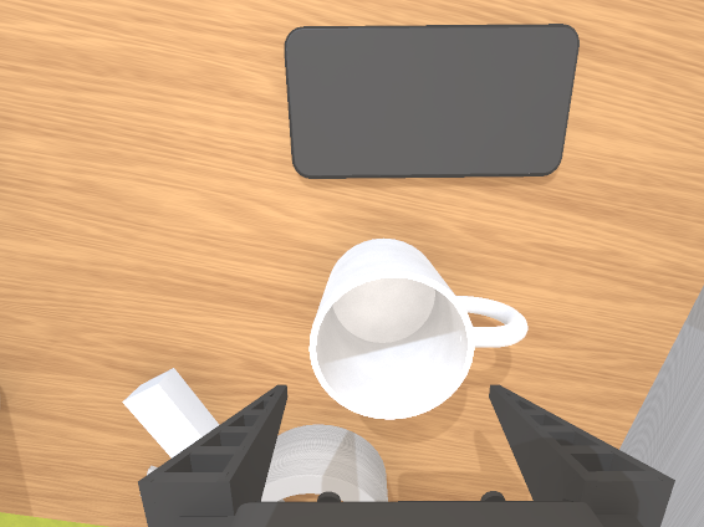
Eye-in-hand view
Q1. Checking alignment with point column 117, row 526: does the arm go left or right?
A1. Left

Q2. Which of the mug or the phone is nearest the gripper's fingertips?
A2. The mug

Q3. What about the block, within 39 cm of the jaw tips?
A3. Yes

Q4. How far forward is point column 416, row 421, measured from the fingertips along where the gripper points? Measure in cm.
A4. 10.4 cm

